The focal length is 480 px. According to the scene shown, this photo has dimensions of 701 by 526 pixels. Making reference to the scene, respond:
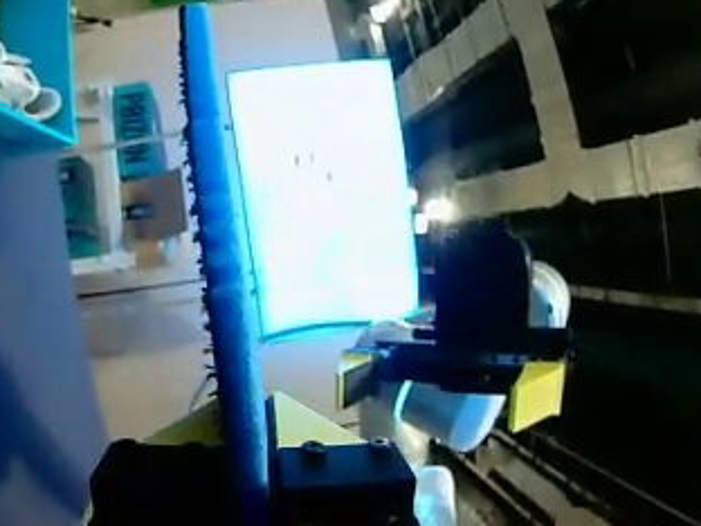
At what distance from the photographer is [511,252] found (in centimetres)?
30.6

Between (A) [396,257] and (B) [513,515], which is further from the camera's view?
(B) [513,515]

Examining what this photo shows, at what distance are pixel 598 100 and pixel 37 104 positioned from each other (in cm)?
491.9

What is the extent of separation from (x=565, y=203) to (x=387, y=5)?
4563 mm

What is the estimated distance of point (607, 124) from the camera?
4.15 metres

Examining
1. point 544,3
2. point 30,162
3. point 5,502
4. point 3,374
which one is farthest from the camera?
point 544,3

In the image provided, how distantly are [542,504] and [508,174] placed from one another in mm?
4526

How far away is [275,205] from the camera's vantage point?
1750 mm

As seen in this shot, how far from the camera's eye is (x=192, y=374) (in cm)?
210.2

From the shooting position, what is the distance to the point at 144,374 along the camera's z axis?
204.3 centimetres

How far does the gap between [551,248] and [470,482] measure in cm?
417.5

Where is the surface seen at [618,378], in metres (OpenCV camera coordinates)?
(3.012, 1.315, 4.556)

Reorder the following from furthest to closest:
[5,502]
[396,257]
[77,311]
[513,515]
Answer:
1. [513,515]
2. [396,257]
3. [77,311]
4. [5,502]

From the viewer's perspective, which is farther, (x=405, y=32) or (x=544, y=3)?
(x=405, y=32)

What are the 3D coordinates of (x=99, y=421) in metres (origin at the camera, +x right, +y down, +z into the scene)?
(-0.533, 0.368, 0.906)

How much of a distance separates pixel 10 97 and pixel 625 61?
4829 millimetres

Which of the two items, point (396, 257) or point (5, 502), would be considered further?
point (396, 257)

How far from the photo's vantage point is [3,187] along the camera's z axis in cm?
58.3

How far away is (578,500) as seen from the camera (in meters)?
5.09

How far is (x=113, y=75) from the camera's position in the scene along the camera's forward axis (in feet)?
7.31

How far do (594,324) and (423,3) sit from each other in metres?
4.96

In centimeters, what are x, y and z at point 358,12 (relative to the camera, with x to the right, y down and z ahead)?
(27.9, -423.4, 734.0)

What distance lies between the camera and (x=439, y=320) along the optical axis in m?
0.33
